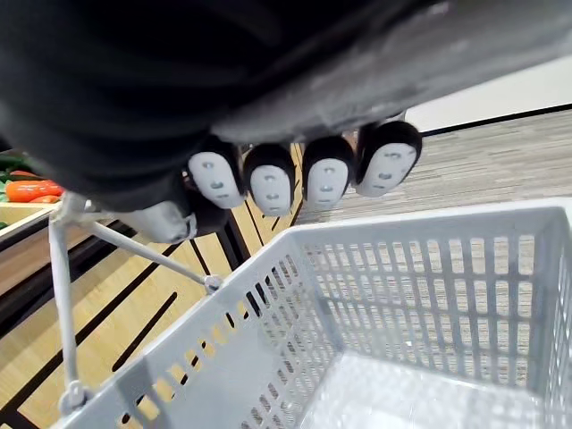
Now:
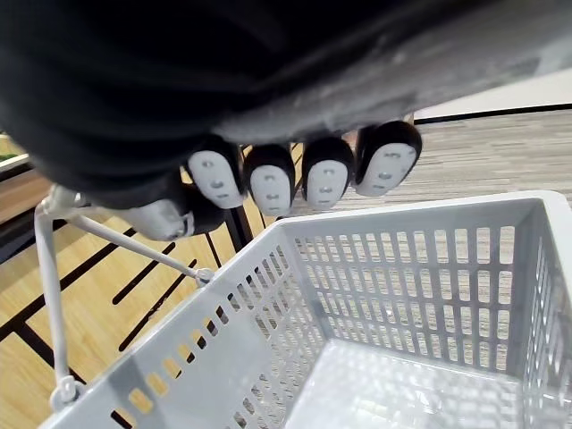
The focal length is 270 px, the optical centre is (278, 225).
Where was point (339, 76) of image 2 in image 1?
on the gripper
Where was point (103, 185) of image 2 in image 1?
on the gripper
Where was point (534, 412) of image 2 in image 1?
out of view
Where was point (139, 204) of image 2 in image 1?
on the gripper
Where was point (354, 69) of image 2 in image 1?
on the gripper
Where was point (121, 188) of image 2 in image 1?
on the gripper
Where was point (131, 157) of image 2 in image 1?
on the gripper
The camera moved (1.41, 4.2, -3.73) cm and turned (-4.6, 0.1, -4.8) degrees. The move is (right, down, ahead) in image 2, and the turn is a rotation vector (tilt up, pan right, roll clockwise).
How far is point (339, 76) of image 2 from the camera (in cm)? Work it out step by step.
Same point in image 1: it moves with the camera, so can't triangulate
Depth by eye ≈ 5.3 cm
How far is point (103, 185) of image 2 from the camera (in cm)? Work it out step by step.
Same point in image 1: it moves with the camera, so can't triangulate
Depth by eye ≈ 6.8 cm
